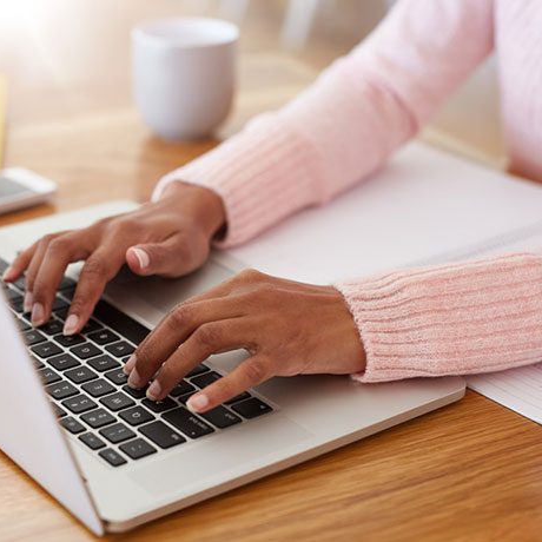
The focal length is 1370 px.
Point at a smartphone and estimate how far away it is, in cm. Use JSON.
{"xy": [8, 191], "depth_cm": 108.9}
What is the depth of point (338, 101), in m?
1.111
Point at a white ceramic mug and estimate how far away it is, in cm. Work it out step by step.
Pixel: (184, 74)
Edge pixels: (179, 138), (187, 18)
Span in the image = sqrt((187 - 179)**2 + (138 - 18)**2) = 120 px
Physical span ~ 10.6 cm
Distance = focal length * physical span / span in the image = 1370 * 10.6 / 120 = 121.0 cm
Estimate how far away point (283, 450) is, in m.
0.734
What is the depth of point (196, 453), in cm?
72.8
